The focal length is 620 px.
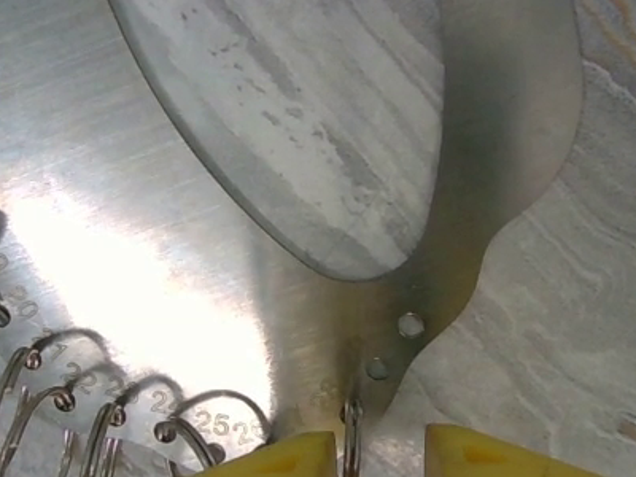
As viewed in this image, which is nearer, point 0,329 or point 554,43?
point 554,43

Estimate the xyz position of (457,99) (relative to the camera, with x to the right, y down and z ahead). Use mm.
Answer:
(22, -22, 97)

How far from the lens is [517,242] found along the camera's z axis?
10.0 centimetres

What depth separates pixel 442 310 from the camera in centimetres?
10.4

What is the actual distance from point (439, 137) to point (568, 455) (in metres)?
0.060

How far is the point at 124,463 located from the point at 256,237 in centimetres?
5.2

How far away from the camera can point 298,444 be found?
8.6cm

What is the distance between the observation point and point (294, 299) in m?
0.109

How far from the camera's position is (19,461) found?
0.125m

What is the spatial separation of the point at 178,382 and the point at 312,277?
1.26 inches

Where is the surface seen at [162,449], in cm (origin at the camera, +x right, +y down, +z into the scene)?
(-2.9, 3.9, 11.9)

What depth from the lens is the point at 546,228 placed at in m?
0.098

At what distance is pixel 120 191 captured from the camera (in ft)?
0.362

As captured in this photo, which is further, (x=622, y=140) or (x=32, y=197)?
(x=32, y=197)

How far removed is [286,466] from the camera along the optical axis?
8.1cm

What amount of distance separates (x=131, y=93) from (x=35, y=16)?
0.020 m
